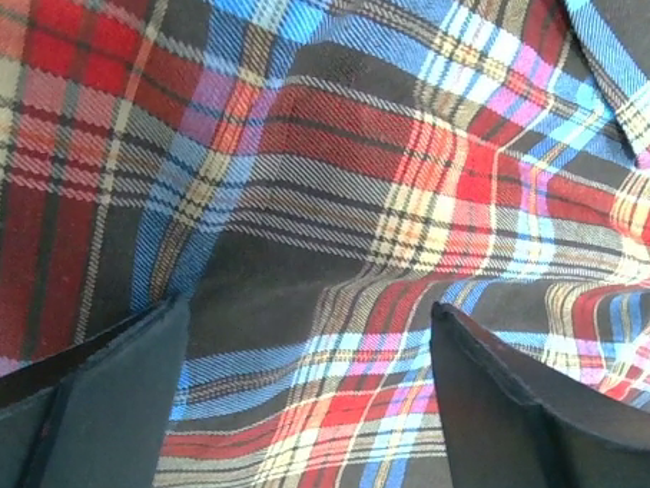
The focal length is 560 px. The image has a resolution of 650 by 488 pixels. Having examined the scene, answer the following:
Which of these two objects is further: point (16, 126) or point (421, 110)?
point (421, 110)

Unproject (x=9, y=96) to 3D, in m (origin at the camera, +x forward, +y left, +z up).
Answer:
(0.104, 0.059, 0.028)

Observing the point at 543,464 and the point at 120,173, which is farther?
the point at 120,173

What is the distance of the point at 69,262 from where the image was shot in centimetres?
12.8

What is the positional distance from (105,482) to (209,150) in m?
0.071

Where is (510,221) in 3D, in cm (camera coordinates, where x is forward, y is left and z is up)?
(17.7, -5.9, 0.7)

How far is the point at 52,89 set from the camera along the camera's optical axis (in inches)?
4.21

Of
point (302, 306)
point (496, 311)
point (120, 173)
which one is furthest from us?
point (496, 311)

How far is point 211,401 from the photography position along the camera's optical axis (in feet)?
0.553

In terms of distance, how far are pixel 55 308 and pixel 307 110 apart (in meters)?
0.076

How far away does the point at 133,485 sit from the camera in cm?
11.3

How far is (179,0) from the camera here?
106 millimetres

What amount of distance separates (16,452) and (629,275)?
0.232 m

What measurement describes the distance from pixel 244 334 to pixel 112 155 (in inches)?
2.59

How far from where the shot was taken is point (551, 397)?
84 millimetres

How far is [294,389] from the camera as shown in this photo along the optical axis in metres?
0.189

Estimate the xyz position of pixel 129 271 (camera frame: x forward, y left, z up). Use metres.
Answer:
(0.137, 0.048, -0.007)

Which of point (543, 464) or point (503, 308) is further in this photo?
point (503, 308)

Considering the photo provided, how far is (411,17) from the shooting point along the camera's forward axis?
128 mm

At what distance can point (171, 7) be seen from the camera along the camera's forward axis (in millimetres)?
106

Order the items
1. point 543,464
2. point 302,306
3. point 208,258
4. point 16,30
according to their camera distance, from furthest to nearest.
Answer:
1. point 302,306
2. point 208,258
3. point 16,30
4. point 543,464

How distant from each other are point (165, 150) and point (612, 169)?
0.158 m
